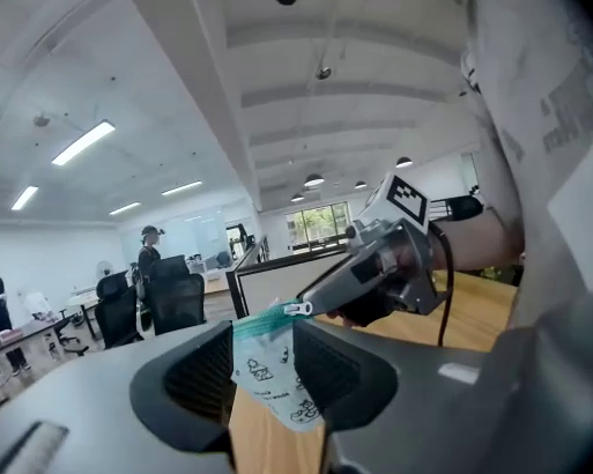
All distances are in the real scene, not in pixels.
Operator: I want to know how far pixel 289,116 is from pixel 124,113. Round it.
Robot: 11 feet.
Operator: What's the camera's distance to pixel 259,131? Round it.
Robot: 13 feet.
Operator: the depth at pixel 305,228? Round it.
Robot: 23 feet.
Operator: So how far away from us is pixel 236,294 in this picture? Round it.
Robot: 3 feet.
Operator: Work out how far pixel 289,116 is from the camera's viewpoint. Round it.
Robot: 12 feet.
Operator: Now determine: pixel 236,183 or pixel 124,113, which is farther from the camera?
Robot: Pixel 236,183.
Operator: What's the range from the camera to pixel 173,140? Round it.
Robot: 10 feet.
